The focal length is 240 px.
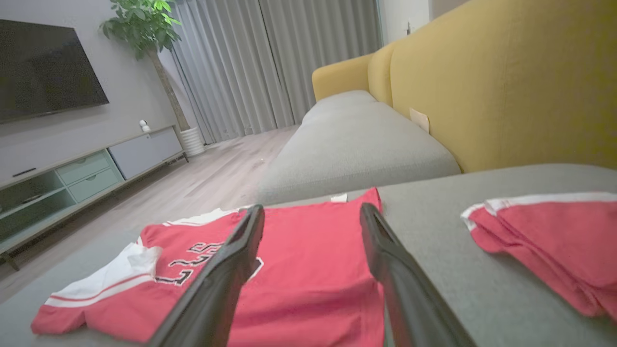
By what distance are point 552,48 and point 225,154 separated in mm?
2943

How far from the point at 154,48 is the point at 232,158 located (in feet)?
5.858

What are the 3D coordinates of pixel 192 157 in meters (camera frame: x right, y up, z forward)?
(-1.637, 0.487, 3.305)

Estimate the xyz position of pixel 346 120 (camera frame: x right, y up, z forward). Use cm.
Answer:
(17.3, 33.1, 109.1)

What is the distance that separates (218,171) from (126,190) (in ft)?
3.760

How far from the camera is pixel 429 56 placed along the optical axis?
0.753 m

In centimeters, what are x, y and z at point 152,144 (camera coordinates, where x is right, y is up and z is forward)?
(-169.2, 51.7, 253.5)

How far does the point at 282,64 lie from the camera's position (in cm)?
346.0

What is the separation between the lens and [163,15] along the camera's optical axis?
9.167ft

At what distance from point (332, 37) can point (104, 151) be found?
9.919 ft

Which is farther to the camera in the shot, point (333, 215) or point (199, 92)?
point (199, 92)

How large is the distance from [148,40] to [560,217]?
3.862 meters

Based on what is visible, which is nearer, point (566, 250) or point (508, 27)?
point (566, 250)

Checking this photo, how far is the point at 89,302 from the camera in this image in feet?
0.937

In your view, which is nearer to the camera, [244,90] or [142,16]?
[142,16]

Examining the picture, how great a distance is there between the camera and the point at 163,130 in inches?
107.19

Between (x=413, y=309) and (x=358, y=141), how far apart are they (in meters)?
0.729

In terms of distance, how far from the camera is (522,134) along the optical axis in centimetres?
45.4

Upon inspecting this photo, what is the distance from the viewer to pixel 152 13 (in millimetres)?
2670

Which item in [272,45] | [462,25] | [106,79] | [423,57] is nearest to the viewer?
[462,25]

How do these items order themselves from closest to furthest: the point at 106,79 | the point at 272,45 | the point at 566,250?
the point at 566,250
the point at 106,79
the point at 272,45

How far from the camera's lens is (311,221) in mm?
350

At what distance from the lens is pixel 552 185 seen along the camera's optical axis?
1.032 ft
